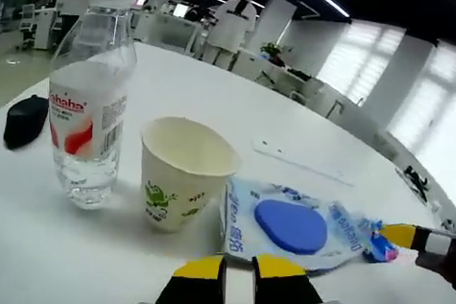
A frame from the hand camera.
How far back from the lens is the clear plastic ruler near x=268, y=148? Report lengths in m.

0.387 metres

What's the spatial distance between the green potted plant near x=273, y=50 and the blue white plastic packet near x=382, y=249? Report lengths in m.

3.709 metres

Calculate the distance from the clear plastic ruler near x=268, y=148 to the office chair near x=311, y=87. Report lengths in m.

3.090 metres

